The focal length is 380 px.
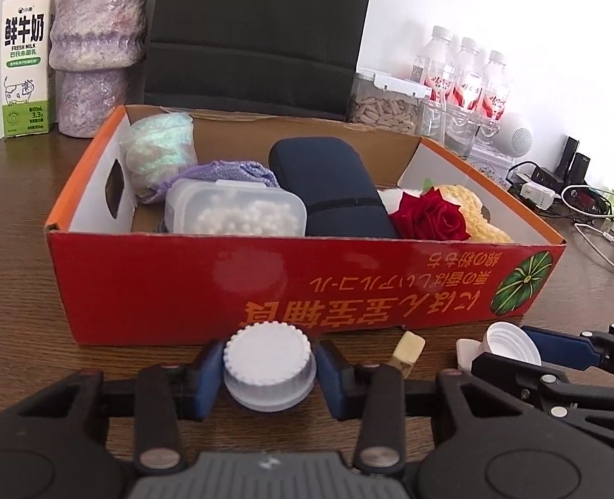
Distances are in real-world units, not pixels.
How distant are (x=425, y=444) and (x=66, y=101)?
20.91 inches

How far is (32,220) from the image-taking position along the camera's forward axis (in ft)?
0.815

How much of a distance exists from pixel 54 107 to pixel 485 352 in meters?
0.582

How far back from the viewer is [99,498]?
0.137 ft

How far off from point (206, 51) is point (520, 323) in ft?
1.436

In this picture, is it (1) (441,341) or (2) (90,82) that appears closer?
(1) (441,341)

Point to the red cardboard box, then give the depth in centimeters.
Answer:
(304, 282), 17.7 centimeters

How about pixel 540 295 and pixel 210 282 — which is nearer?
pixel 210 282

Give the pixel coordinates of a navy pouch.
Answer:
[330, 191]

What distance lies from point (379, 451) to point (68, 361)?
0.541 ft

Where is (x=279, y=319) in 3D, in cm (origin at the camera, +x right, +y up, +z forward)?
(-1.4, -3.6, 18.8)

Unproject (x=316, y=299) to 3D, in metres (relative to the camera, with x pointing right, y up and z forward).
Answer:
(0.005, -0.025, 0.186)

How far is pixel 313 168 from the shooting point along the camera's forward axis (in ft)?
0.828

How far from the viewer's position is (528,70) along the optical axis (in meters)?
0.581

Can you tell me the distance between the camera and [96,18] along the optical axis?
0.330m

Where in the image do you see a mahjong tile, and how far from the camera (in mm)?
(408, 347), 175 mm

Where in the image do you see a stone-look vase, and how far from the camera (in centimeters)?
(98, 45), 35.1 centimeters

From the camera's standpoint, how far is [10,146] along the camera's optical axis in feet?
1.208

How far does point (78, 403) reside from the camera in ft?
0.230

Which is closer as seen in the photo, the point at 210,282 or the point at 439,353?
the point at 210,282

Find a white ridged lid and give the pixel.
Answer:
(267, 362)

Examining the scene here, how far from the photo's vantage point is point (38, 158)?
1.150 feet

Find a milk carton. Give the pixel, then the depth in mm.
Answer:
[25, 57], 348 mm
